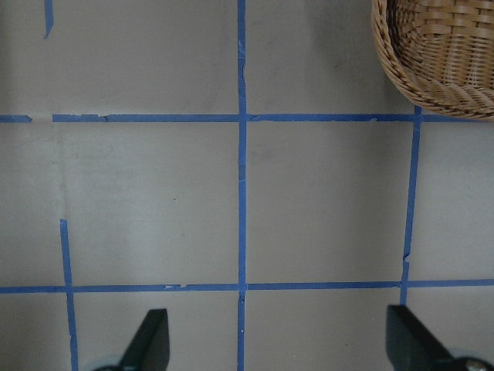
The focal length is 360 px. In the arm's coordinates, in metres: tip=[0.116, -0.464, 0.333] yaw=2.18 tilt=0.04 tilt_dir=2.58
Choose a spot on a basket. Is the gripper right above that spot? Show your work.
Basket: pixel (434, 44)
Spot straight below the gripper: (250, 203)
Offset right in the image ~ 0.239 m
Offset up in the image ~ 0.203 m
Image right, in the arm's axes = (cos(yaw), sin(yaw)) = (cos(2.18), sin(2.18)) = (-0.572, 0.820)
Image up, in the arm's axes = (-sin(yaw), cos(yaw)) = (-0.820, -0.572)
Move = offset right * image right + offset up * image up = 0.239 * (-0.572, 0.820) + 0.203 * (-0.820, -0.572) = (-0.303, 0.080) m
Target = tip + move = (0.116, -0.464) + (-0.303, 0.080) = (-0.187, -0.384) m
Length of the move = sqrt((-0.303)**2 + 0.080**2) = 0.313 m
Lined up (within 0.02 m)? 0.313 >= 0.02, so no
